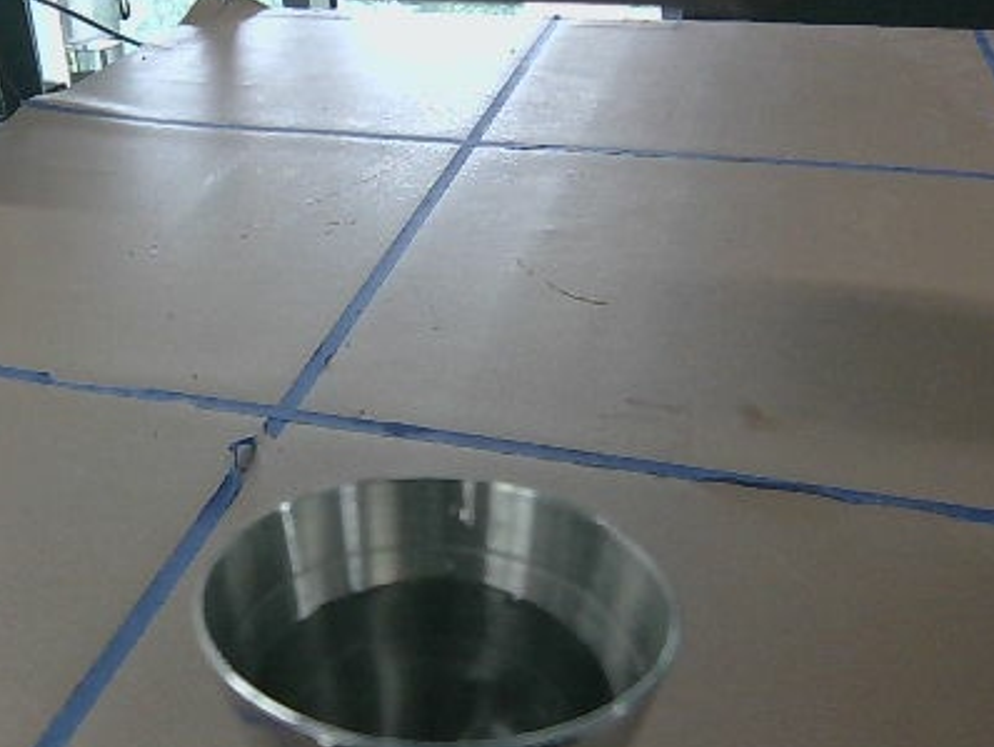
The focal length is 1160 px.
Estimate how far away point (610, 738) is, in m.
0.14
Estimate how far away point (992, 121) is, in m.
0.88
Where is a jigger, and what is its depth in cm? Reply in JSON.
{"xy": [440, 655], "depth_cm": 17.6}
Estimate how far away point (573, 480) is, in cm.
50.7
